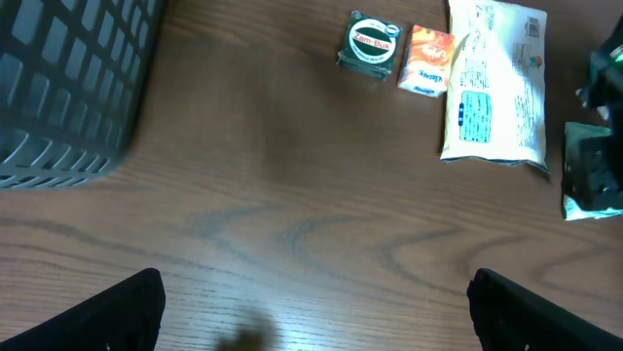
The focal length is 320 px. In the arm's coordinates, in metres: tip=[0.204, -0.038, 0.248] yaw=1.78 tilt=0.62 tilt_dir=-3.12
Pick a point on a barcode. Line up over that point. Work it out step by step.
Barcode: pixel (532, 22)
Where the gripper would land: (281, 242)
Gap right in the image ≈ 0.293 m
Gap up in the image ≈ 0.264 m
Image right, in the arm's axes = (cos(yaw), sin(yaw)) = (cos(1.78), sin(1.78)) = (-0.208, 0.978)
Image up, in the arm's axes = (-sin(yaw), cos(yaw)) = (-0.978, -0.208)
Move = gap right × image right + gap up × image up = 0.293 × (-0.208, 0.978) + 0.264 × (-0.978, -0.208) = (-0.319, 0.232) m
New position = tip + move = (0.204, -0.038) + (-0.319, 0.232) = (-0.115, 0.194) m
Distance to move = √((-0.319)² + 0.232²) = 0.394 m
Lined up to begin with (within 0.02 m)? 0.394 ≥ 0.02, so no
